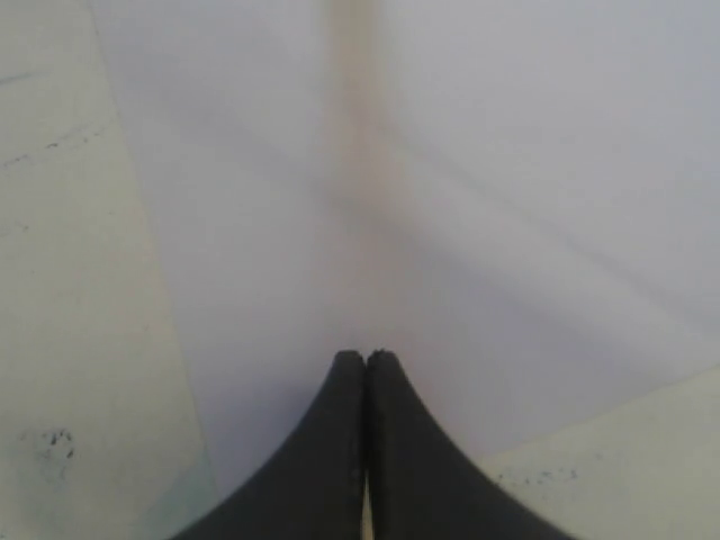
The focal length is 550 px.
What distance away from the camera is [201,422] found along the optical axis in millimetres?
121

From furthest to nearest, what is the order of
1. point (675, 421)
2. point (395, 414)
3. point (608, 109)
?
point (608, 109) → point (675, 421) → point (395, 414)

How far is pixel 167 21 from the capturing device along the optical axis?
15.0cm

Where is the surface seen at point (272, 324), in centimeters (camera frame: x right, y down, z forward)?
(-2.0, 1.9, 13.0)

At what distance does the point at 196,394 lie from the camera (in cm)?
12.3

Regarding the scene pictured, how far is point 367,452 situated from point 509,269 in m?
0.068

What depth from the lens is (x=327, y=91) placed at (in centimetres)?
15.1

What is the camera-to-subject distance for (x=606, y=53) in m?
0.170

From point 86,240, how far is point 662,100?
16.4 centimetres

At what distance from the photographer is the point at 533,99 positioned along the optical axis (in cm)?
16.1

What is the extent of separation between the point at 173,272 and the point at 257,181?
30 millimetres

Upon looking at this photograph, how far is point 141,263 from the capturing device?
129mm

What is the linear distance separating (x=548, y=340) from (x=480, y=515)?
83 mm

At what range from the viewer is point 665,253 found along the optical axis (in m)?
0.152

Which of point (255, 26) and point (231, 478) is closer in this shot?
point (231, 478)

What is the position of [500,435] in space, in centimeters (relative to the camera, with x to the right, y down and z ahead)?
(3.3, 4.4, 12.9)

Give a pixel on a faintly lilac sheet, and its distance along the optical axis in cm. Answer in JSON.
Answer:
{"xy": [471, 203], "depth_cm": 14.7}

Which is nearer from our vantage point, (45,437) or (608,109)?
(45,437)
